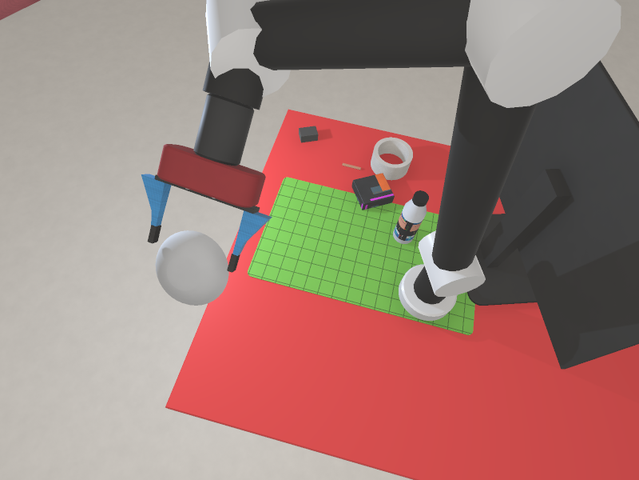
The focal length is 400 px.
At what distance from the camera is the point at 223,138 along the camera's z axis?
1.489 ft

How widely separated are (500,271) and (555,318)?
0.623 feet

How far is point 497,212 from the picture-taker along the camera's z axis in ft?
3.159

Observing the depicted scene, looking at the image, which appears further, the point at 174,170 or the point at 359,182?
the point at 359,182

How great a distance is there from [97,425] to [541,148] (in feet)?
5.464

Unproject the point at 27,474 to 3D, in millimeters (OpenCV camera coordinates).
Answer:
(-1017, 814, 1393)

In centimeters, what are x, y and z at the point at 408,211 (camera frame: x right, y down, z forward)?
(18.0, -5.7, 81.0)

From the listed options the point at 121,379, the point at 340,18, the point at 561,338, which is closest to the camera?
the point at 340,18

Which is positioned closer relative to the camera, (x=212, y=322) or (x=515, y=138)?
(x=515, y=138)

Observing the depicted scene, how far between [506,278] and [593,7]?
27.66 inches

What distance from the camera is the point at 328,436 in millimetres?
709

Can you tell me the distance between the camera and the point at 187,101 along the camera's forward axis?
7.537ft

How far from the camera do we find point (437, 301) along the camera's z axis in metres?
0.787

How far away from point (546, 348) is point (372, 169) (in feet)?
1.799

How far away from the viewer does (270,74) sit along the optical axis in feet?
1.460

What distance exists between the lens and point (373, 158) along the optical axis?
98.1 centimetres

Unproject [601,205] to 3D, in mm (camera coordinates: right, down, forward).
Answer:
(412, -51, 584)

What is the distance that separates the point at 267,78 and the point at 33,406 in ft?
5.450

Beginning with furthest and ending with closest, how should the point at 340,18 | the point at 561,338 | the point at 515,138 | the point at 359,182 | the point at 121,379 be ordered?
the point at 121,379 → the point at 359,182 → the point at 561,338 → the point at 515,138 → the point at 340,18

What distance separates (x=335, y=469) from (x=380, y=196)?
106.9 centimetres

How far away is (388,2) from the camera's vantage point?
0.320m

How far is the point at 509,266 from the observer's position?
880mm
